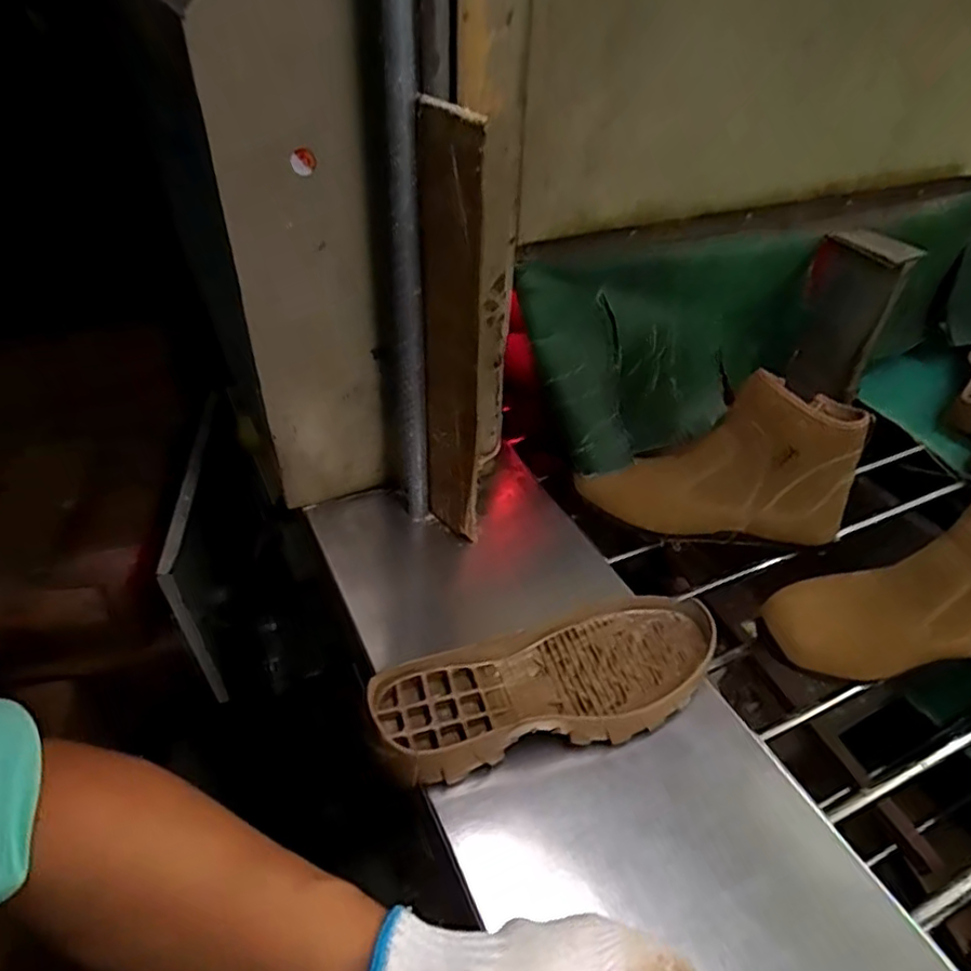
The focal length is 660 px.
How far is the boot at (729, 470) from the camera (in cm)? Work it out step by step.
Opposite edges: (576, 476), (849, 495)
Physical size ≈ 27.3 cm
Apparent size = sqrt((849 - 576)^2 + (495 - 476)^2) = 274 px
Depth = focal length * physical size / apparent size = 660 * 27.3 / 274 = 65.8 cm
